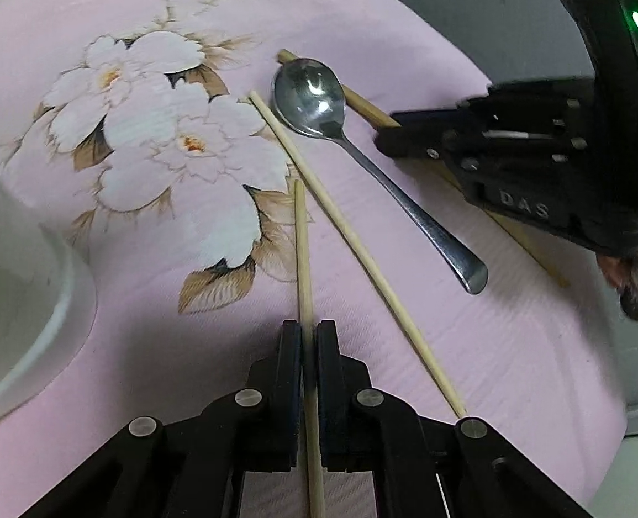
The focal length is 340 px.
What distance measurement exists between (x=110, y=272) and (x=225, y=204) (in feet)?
0.180

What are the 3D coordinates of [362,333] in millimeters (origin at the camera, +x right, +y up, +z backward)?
(17, -30, -133)

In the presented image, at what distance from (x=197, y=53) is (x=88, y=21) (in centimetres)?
10.1

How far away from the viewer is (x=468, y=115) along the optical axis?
15.3cm

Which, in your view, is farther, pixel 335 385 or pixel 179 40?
pixel 179 40

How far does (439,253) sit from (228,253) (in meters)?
0.100

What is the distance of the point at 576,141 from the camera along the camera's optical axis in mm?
101

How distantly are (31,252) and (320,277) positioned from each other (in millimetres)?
106

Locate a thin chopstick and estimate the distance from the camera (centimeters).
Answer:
(301, 253), 13.9 centimeters

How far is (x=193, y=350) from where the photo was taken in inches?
4.39

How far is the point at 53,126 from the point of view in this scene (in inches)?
4.90

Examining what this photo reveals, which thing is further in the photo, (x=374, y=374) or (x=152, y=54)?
(x=152, y=54)

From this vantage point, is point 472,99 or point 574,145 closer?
point 574,145

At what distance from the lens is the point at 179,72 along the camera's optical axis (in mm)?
156

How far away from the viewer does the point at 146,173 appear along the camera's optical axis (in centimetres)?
12.9

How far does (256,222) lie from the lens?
137 millimetres

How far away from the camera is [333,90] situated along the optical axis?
0.165m

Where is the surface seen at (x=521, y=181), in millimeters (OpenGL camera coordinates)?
(76, 28, -108)
